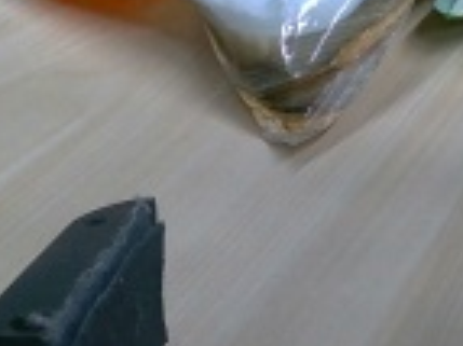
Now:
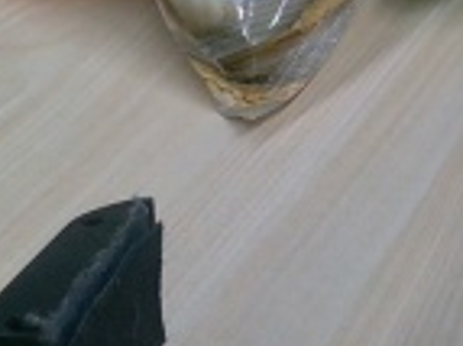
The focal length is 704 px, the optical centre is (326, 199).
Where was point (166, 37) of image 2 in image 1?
[213, 69]
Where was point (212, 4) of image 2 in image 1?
[259, 40]
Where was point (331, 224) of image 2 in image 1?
[365, 241]
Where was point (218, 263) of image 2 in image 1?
[264, 272]
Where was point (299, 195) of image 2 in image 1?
[335, 214]
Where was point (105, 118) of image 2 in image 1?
[159, 139]
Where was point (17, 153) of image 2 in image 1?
[81, 168]
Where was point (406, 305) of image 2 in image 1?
[432, 314]
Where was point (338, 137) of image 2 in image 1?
[369, 163]
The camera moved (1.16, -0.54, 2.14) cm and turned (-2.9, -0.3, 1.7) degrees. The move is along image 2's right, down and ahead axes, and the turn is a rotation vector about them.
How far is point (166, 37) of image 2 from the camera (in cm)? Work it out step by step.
In image 1: (213, 69)
Lens distortion: small
Corrected for the turn = (213, 69) rotated by (2.9, 0.3, -1.7) degrees = (211, 35)
Parallax in x = 211 − 166 = 45 px
Pixels from centre = 211 − 326 = -115 px
Depth = (focal length × move right − pixels from centre × move ahead) / parallax = (704 × 1.16 − (-115) × 2.14) / 45 = (816.64 − (-246.1)) / 45 = 1062.74 / 45 = 23.6 cm
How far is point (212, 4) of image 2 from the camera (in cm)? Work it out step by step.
In image 1: (259, 40)
Lens distortion: small
Corrected for the turn = (259, 40) rotated by (2.9, 0.3, -1.7) degrees = (257, 4)
Parallax in x = 257 − 212 = 45 px
Pixels from centre = 257 − 326 = -69 px
Depth = (focal length × move right − pixels from centre × move ahead) / parallax = (704 × 1.16 − (-69) × 2.14) / 45 = (816.64 − (-147.66)) / 45 = 964.3 / 45 = 21.4 cm
